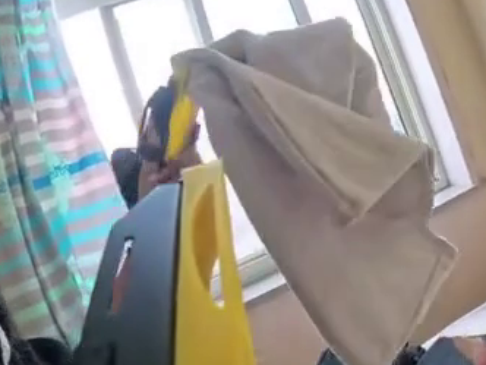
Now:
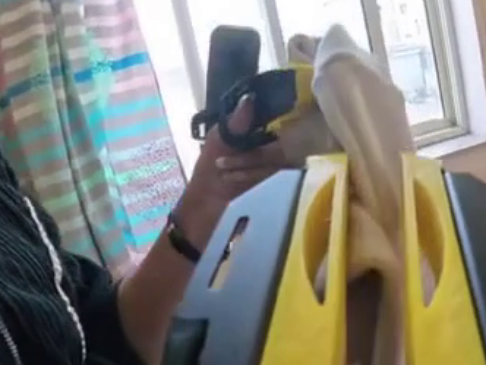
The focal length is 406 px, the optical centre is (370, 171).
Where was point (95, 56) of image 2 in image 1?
[52, 161]
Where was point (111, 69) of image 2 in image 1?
[69, 172]
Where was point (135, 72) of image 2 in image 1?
[93, 173]
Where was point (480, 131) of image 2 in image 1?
[460, 181]
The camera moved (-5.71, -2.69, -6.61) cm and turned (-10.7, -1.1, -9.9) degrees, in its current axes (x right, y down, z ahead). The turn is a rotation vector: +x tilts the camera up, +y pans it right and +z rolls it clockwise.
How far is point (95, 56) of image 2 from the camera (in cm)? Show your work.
In image 1: (52, 161)
Lens distortion: too large to triangulate
Depth ≈ 102.2 cm
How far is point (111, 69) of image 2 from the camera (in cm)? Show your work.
In image 1: (69, 172)
Lens distortion: too large to triangulate
Depth ≈ 104.7 cm
